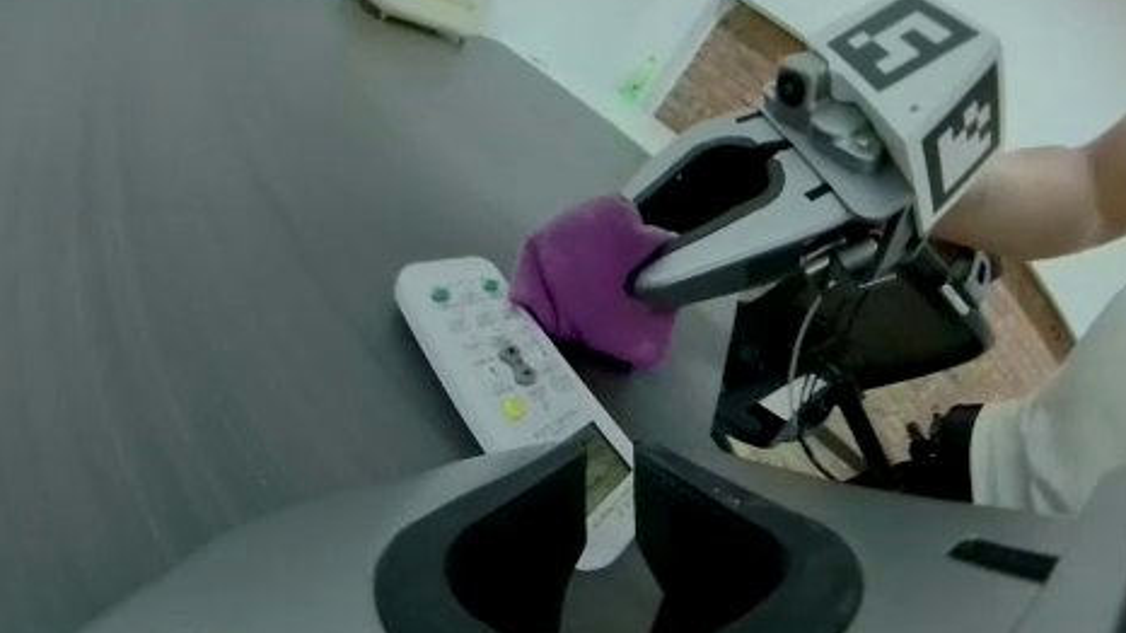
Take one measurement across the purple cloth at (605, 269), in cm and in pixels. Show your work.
Real size: about 7.0 cm
Edges: (577, 343), (631, 203)
Size in pixels = sqrt((631 - 577)^2 + (343 - 203)^2) = 150 px
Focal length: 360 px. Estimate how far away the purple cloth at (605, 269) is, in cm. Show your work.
Distance from the camera = focal length * real size / size in pixels = 360 * 7.0 / 150 = 16.8 cm
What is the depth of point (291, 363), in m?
0.098
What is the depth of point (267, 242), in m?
0.121
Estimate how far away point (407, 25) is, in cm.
50.3
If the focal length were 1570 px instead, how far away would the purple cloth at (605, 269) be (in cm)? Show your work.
Distance from the camera = focal length * real size / size in pixels = 1570 * 7.0 / 150 = 73.3 cm
